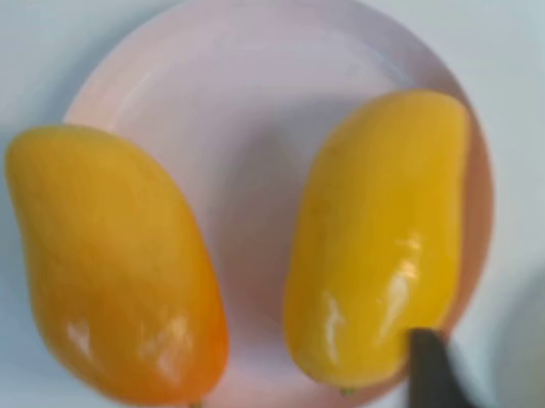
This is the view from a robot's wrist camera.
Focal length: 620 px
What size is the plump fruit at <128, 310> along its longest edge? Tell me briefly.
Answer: About 10.8 centimetres, I think.
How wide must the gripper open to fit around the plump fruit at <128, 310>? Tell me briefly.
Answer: Looks like 6.4 centimetres.
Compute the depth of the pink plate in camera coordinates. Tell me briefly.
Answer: Roughly 27.8 centimetres from the viewpoint.
